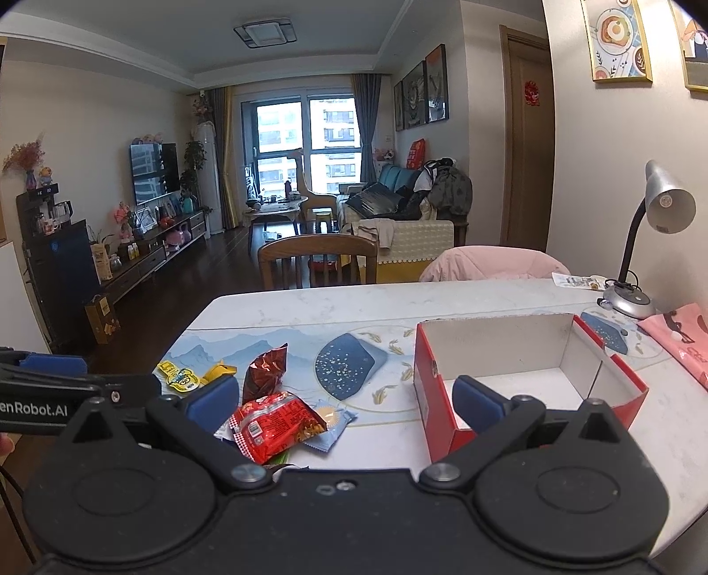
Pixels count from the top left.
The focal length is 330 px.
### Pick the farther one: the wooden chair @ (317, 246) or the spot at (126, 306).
the spot at (126, 306)

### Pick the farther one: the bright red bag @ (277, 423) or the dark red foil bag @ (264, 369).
the dark red foil bag

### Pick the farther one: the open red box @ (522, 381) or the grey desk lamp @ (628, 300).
the grey desk lamp

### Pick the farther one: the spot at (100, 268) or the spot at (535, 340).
the spot at (100, 268)

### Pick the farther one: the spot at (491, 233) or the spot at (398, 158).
the spot at (398, 158)

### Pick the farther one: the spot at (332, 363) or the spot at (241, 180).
the spot at (241, 180)

